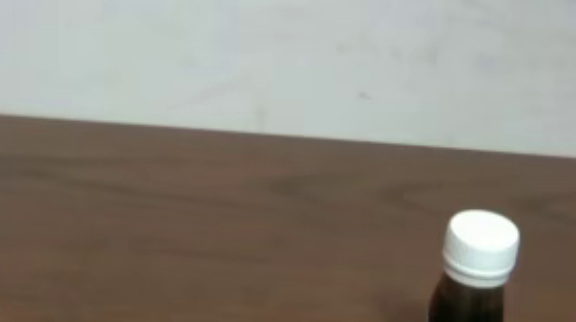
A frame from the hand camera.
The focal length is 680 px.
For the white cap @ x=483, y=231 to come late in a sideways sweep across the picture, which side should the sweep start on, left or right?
left
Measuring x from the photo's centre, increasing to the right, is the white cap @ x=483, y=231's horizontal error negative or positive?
positive
